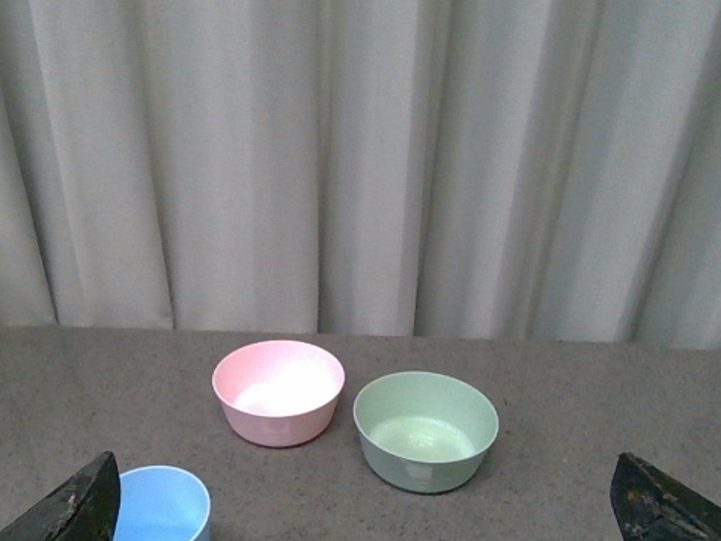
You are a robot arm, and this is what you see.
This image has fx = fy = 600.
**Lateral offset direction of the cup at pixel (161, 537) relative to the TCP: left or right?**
left

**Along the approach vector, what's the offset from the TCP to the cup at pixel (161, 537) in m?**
around 0.213 metres

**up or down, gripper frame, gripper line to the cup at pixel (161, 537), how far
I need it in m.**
0.261 metres down

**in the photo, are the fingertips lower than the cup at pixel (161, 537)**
no

